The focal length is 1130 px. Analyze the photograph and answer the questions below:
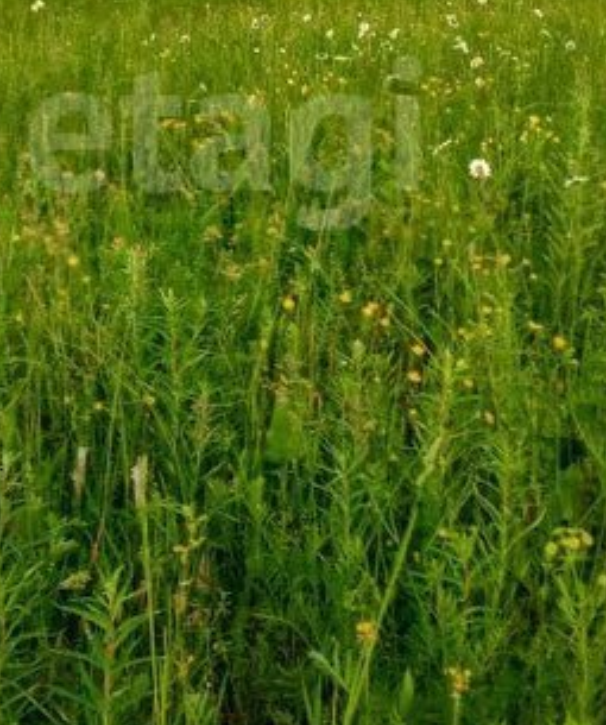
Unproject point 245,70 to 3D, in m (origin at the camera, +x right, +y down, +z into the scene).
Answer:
(-0.28, -1.43, 5.39)

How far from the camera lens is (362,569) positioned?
2.06 m

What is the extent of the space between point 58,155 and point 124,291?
170 centimetres

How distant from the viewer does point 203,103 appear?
15.5 ft

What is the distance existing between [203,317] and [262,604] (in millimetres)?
809

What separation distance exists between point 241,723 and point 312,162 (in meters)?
2.51

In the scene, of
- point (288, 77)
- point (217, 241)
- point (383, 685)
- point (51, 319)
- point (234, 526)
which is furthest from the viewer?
point (288, 77)

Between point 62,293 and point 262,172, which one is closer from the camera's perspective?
point 62,293

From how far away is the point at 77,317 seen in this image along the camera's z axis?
9.34 feet

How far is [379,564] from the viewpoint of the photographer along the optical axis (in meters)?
2.13

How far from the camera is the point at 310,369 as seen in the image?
2839 mm

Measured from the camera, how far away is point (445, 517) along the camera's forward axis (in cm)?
224

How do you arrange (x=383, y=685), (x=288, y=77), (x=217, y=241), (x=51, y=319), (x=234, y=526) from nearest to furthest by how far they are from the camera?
(x=383, y=685), (x=234, y=526), (x=51, y=319), (x=217, y=241), (x=288, y=77)

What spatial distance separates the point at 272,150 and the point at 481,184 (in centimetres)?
90

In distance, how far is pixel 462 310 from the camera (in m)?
3.21

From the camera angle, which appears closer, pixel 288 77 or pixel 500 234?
pixel 500 234

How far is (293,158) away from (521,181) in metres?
0.90

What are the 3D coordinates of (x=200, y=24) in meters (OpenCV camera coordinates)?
(-0.61, -2.02, 6.56)

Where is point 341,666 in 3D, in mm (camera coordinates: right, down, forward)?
(59, 490, 1909)

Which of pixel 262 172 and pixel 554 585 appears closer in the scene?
pixel 554 585

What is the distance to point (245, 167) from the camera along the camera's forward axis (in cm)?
399

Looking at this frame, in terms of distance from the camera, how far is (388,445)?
7.97 feet

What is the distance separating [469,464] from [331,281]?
85 cm
